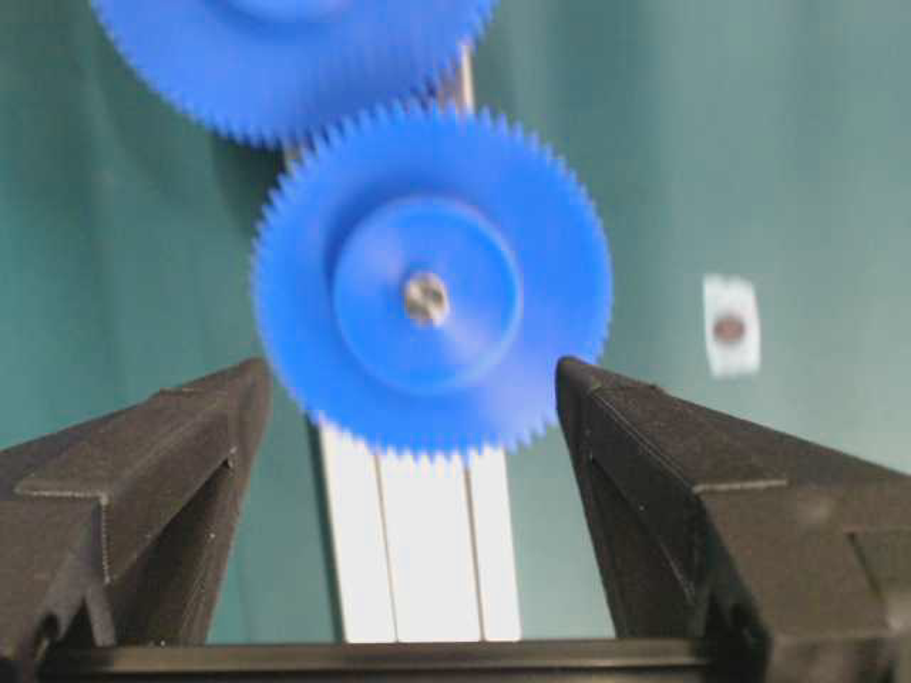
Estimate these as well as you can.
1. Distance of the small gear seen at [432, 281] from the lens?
Close to 24.6 cm.
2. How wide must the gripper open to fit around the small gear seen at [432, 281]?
Maybe 10.3 cm.
